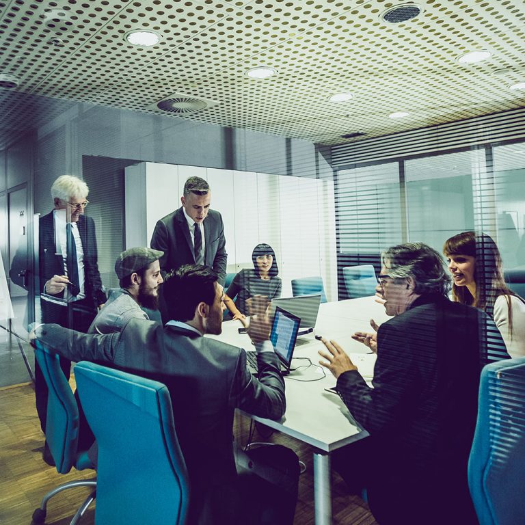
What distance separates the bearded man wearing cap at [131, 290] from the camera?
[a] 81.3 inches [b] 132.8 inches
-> [b]
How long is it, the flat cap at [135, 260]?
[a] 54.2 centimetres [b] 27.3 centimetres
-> [b]
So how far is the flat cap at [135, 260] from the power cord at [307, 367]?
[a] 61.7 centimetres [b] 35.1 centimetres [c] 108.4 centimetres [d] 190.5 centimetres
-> [c]
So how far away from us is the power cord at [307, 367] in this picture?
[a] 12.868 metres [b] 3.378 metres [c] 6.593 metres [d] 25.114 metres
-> [b]
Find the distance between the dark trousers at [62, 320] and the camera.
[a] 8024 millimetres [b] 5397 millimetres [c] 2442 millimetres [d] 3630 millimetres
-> [d]
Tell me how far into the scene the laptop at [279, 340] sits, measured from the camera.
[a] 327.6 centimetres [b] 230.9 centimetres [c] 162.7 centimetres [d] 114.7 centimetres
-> [a]
